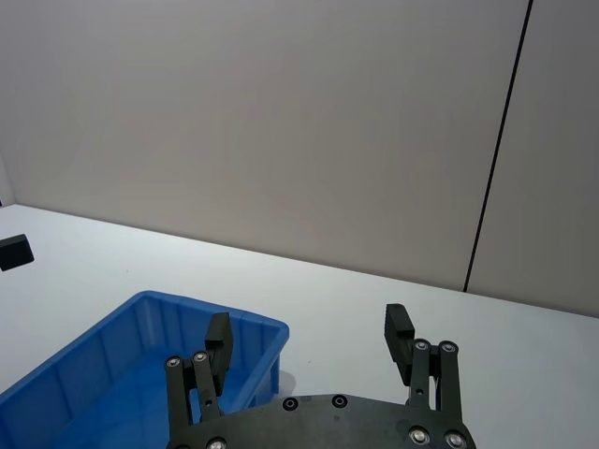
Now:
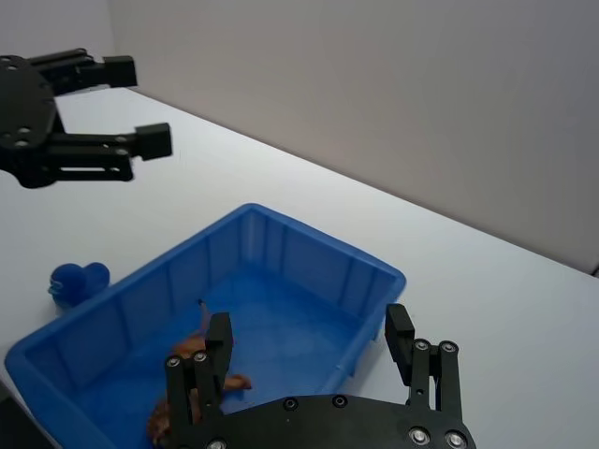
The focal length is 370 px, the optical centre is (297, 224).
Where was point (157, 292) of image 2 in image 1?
[48, 399]
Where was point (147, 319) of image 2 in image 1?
[39, 432]
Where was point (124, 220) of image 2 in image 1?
[11, 338]
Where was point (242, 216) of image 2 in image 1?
[136, 304]
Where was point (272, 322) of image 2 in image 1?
hidden
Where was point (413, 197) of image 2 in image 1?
[303, 255]
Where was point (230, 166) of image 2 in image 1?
[127, 261]
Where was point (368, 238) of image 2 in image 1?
[265, 300]
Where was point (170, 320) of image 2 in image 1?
[69, 427]
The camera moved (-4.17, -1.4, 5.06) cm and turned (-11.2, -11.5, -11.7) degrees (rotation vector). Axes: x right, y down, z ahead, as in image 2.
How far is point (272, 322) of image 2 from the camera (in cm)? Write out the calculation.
Match in image 1: hidden, so can't triangulate
Depth ≈ 35.0 cm
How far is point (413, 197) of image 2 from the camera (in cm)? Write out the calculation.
Match in image 1: (303, 255)
Lens distortion: small
With the camera's turn undone = (303, 255) rotated by (11.2, 11.5, 11.7) degrees = (379, 191)
Parallax in x = 379 − 413 = -34 px
Pixels from centre = 379 − 297 = 82 px
Depth = (focal length × move right − pixels from centre × move ahead) ÷ parallax = (370 × (-4.17) − 82 × 5.06) ÷ (-34) = (-1542.9 − 414.92) ÷ (-34) = -1957.82 ÷ (-34) = 57.6 cm
